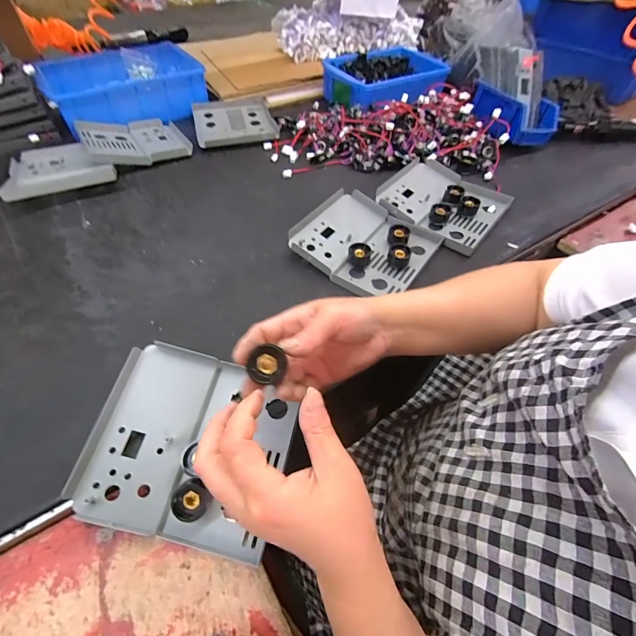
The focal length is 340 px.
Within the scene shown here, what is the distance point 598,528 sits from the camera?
6.90 inches

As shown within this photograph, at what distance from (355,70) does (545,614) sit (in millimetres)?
935

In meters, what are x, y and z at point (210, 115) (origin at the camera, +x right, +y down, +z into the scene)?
(-0.230, -0.432, 0.736)

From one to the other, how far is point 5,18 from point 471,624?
1432 millimetres

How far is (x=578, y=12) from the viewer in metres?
0.929

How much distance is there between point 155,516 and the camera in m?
0.297

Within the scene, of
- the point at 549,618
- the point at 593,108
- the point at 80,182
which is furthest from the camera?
the point at 593,108

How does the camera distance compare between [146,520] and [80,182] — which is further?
[80,182]

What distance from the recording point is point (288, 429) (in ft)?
1.106

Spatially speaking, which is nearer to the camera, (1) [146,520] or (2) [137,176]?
(1) [146,520]

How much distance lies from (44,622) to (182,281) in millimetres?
337

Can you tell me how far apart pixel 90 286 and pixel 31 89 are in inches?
18.48

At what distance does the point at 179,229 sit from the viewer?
0.512 m

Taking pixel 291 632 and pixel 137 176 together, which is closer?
pixel 291 632

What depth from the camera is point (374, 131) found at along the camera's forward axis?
2.118 ft

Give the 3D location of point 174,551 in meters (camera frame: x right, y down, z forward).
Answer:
(-0.120, 0.196, 0.290)

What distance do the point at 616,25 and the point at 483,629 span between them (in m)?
1.417

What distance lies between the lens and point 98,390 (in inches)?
14.15

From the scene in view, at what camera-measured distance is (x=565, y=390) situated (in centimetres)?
19.3

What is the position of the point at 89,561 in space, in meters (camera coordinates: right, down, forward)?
(-0.189, 0.202, 0.285)

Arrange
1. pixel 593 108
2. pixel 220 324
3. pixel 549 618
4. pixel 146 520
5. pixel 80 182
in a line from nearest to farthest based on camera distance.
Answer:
pixel 549 618
pixel 146 520
pixel 220 324
pixel 80 182
pixel 593 108

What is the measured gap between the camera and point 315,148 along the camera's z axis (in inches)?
25.30

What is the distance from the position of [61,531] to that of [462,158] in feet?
2.550
